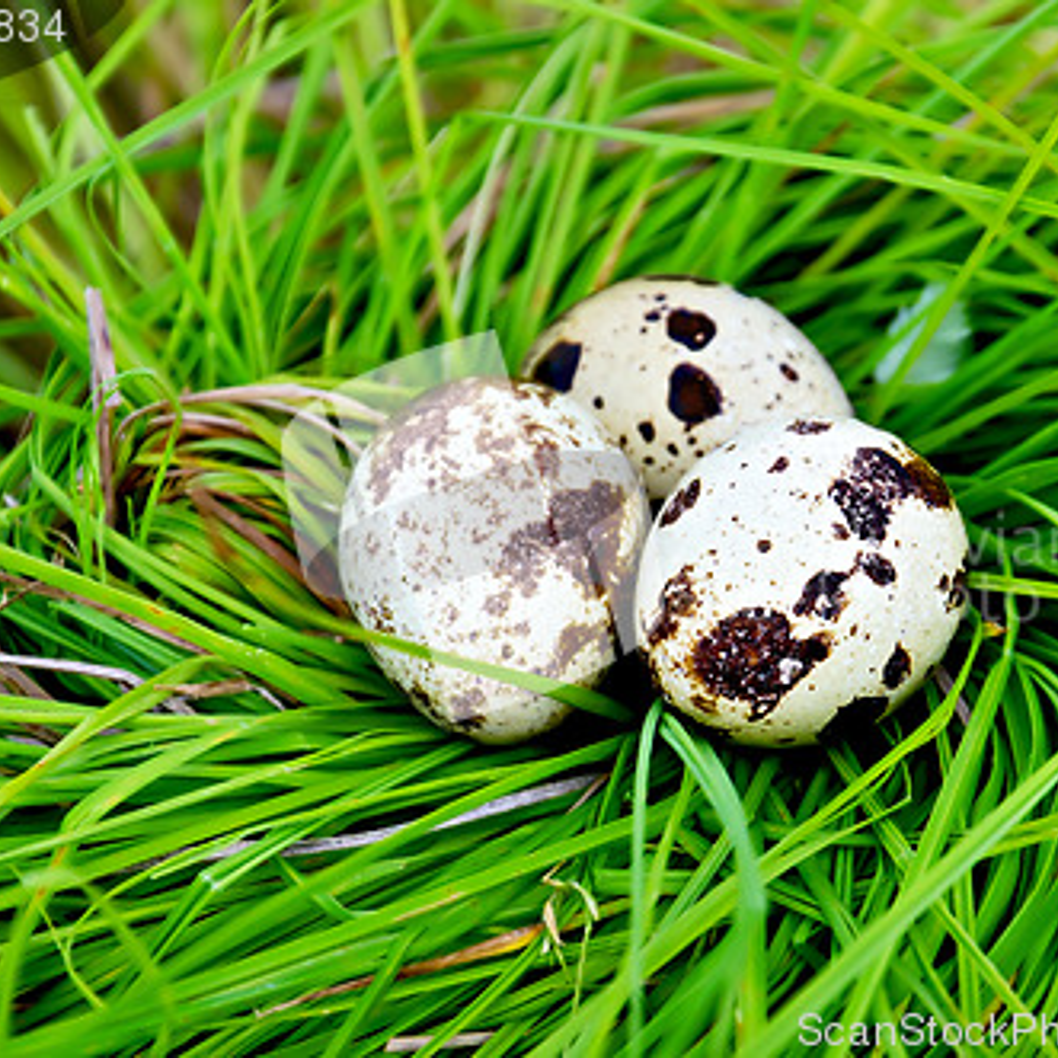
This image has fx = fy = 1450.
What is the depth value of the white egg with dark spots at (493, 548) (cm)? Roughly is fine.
About 12cm.

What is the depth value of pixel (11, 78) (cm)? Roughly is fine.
About 15cm.

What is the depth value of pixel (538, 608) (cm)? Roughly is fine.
About 12cm.

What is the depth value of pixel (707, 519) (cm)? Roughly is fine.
About 12cm.

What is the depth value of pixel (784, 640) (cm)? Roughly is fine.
About 12cm.

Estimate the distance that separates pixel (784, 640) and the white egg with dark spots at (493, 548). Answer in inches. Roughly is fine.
About 1in.

